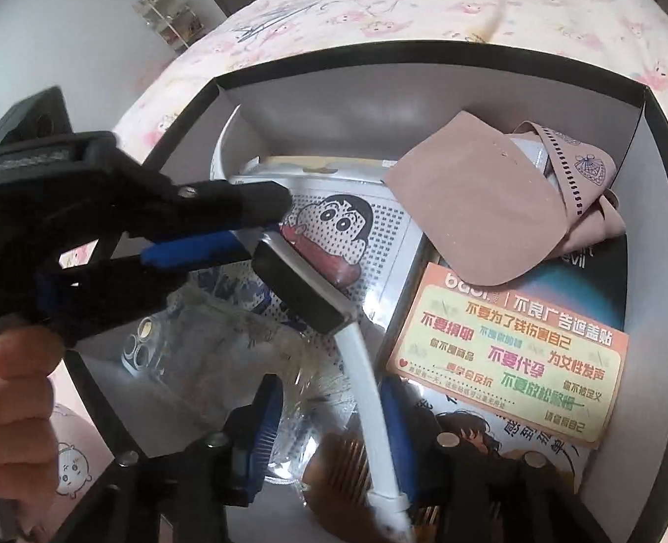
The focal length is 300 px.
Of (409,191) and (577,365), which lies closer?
(577,365)

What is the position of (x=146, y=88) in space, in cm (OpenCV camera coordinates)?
(-130.6, -134.4, 155.6)

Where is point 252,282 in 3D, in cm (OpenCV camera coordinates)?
(-4.7, 0.6, 17.2)

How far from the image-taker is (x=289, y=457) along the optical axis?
12.1 cm

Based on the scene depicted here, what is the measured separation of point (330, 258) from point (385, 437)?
93mm

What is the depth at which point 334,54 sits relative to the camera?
144mm

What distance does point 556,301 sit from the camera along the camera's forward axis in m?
0.10

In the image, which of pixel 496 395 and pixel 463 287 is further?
pixel 463 287

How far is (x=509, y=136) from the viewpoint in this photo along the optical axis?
0.417 ft

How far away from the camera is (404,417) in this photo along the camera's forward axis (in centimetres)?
8.6

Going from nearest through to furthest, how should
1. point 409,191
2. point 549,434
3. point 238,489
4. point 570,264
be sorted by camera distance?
1. point 238,489
2. point 549,434
3. point 570,264
4. point 409,191

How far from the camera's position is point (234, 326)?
0.16m

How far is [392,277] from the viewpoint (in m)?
0.14

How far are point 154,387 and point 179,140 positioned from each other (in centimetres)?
17.9

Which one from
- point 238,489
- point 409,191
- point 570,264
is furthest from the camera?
point 409,191

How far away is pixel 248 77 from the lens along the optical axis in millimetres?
182

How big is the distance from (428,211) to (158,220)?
11.8 cm

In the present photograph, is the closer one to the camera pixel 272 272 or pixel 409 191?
pixel 272 272

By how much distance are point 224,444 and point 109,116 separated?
93.83 inches

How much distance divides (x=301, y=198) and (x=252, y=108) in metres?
0.10

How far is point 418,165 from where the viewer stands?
15.0 cm

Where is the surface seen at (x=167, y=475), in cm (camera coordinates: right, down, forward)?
(-4.5, 5.3, 5.8)

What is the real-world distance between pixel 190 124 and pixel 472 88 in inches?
7.65
